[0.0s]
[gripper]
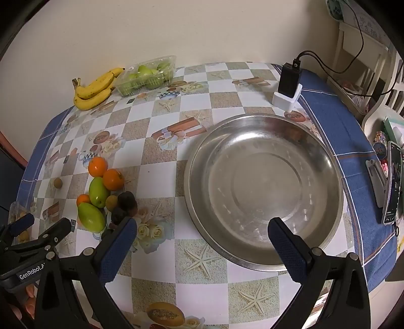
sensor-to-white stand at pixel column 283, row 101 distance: 26.5 centimetres
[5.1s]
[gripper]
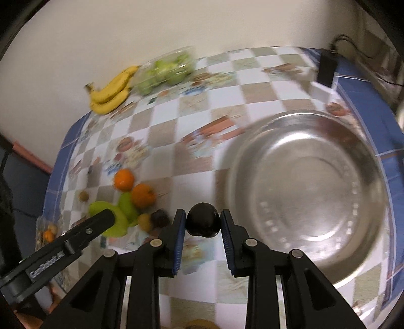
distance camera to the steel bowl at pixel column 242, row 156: 18.3 centimetres
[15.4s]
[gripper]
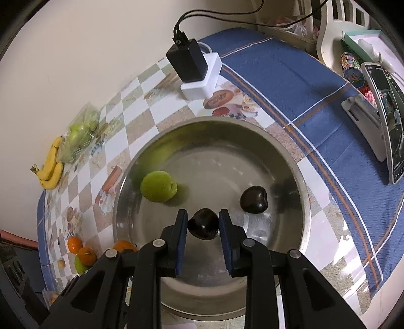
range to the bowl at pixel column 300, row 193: 11.9 centimetres
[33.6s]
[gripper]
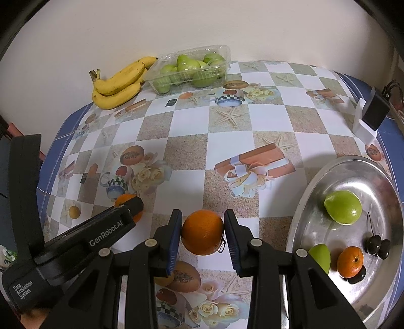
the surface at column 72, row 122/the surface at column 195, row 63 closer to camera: The surface at column 195, row 63
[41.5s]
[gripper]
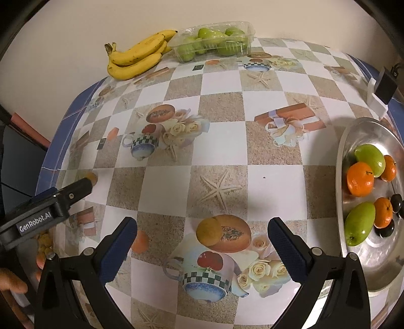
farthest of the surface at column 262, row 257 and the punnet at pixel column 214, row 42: The punnet at pixel column 214, row 42
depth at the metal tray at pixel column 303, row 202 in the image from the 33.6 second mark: 12.6 centimetres
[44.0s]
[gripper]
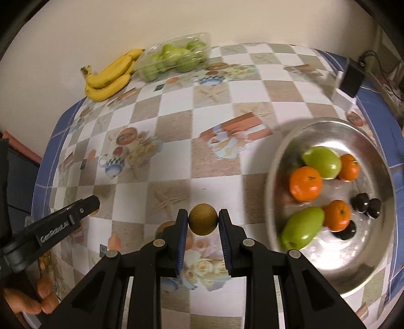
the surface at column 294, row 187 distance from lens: 14.7 centimetres
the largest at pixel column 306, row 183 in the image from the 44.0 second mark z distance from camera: 13.6 centimetres
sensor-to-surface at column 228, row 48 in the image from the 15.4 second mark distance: 27.6 centimetres
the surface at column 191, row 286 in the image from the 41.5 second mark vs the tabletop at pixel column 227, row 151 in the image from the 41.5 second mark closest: The surface at column 191, row 286 in the image from the 41.5 second mark
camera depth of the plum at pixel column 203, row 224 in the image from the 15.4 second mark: 11.7 centimetres
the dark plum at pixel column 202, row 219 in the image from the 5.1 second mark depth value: 11.3 centimetres
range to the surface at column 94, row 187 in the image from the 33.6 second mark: 24.0 centimetres
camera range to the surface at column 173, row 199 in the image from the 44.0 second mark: 20.0 centimetres
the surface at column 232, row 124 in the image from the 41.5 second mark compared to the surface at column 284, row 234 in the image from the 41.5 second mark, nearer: The surface at column 284, row 234 in the image from the 41.5 second mark
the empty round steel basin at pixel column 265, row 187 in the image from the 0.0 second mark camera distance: 21.1 centimetres
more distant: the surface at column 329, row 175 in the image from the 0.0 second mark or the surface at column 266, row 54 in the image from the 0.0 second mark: The surface at column 266, row 54 in the image from the 0.0 second mark
